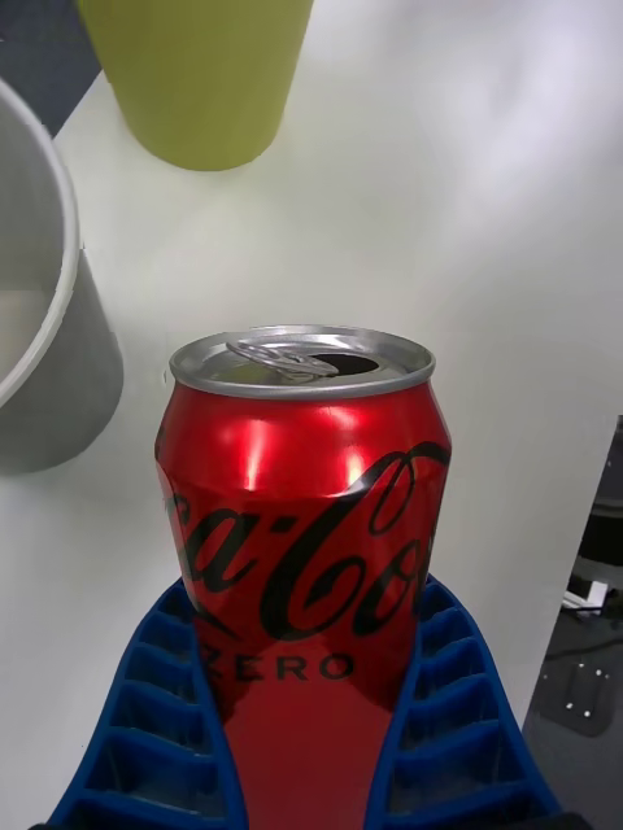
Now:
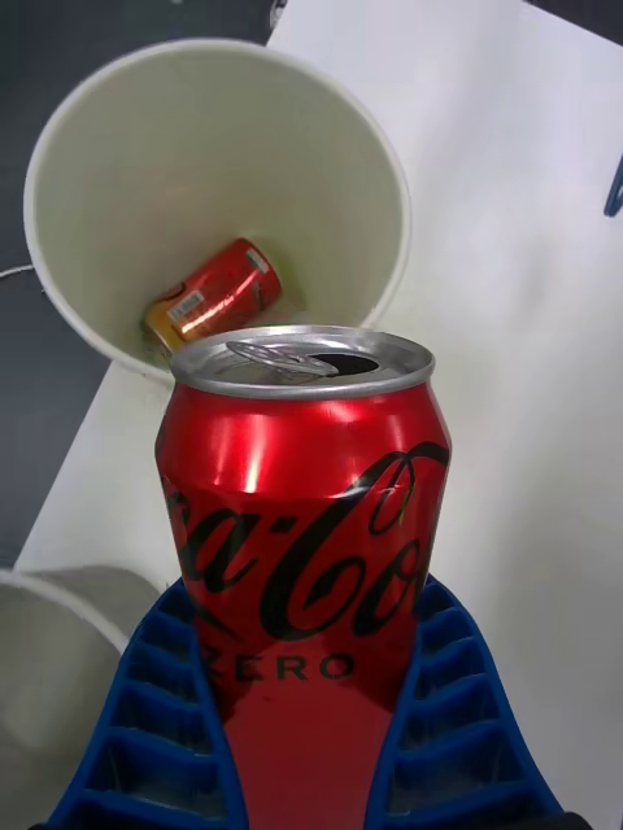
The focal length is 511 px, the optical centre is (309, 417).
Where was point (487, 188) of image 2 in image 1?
[473, 4]
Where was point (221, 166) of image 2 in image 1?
out of view
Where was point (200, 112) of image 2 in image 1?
out of view
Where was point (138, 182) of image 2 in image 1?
out of view
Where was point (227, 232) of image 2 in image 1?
out of view
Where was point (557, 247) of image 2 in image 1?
[538, 67]
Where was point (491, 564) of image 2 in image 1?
[447, 344]
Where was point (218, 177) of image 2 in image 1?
out of view
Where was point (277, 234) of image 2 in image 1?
out of view
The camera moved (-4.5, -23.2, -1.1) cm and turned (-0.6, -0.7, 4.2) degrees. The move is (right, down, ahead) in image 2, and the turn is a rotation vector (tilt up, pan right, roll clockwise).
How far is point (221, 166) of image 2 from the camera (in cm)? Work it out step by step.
Same point in image 1: out of view, so can't triangulate
Depth ≈ 39.7 cm
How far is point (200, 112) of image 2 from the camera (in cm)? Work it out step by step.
Same point in image 1: out of view, so can't triangulate
Depth ≈ 34.8 cm
